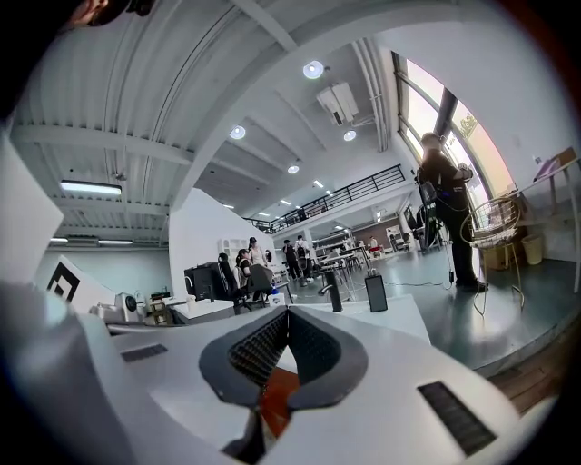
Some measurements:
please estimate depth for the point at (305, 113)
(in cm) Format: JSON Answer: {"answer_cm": 410.0}
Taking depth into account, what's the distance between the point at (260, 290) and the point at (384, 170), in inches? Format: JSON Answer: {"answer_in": 259.7}
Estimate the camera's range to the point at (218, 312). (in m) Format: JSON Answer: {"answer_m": 0.958}
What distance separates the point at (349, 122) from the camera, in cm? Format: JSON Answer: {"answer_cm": 426.9}
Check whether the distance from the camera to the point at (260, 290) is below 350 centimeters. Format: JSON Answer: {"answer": true}
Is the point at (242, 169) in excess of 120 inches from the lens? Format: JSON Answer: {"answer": true}
